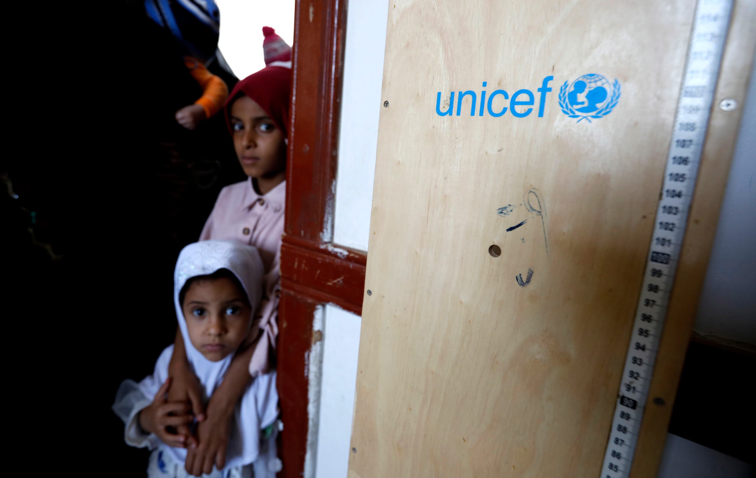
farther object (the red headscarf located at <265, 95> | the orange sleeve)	The orange sleeve.
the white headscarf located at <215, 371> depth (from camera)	36.1 in.
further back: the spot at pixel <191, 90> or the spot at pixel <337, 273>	The spot at pixel <191, 90>.
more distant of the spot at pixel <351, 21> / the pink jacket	The pink jacket.
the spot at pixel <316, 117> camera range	29.2 in.
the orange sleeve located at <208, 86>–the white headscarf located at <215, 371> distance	26.8 in.
